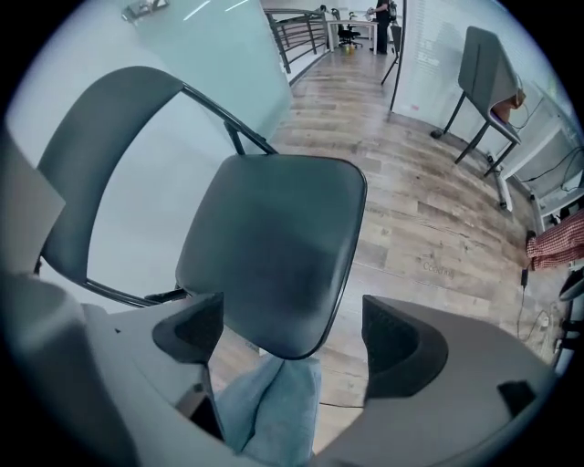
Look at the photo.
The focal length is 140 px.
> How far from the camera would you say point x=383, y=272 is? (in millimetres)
About 534 millimeters
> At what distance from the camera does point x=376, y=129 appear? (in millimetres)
About 730 millimeters
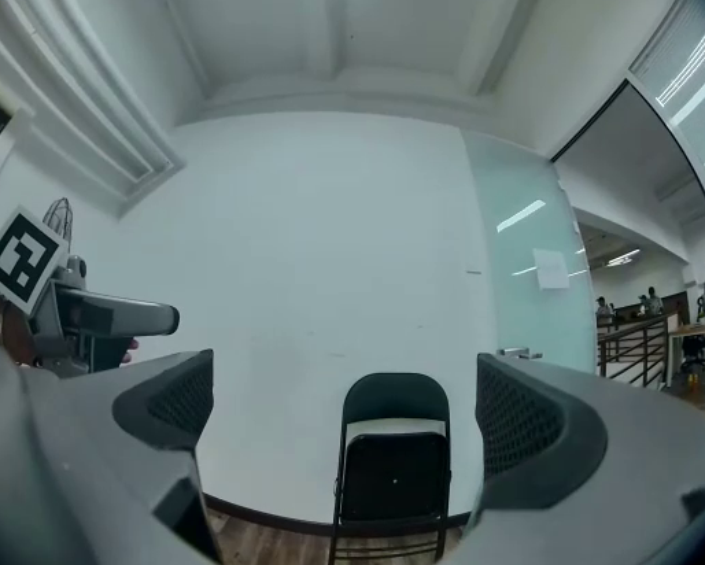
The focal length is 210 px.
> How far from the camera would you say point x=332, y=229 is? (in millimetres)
About 998 millimeters
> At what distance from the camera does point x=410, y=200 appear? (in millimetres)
About 1053 millimeters
